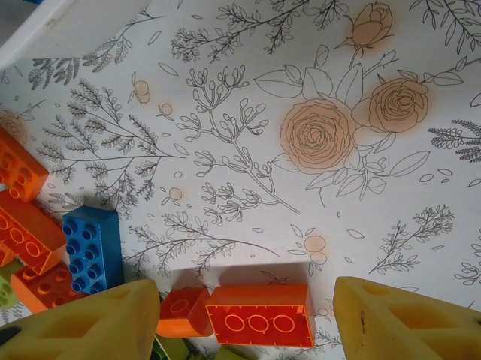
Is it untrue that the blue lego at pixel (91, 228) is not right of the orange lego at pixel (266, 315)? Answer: no
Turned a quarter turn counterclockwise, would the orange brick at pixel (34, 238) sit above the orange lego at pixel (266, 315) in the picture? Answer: no
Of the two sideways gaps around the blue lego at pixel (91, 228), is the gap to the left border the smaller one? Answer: yes
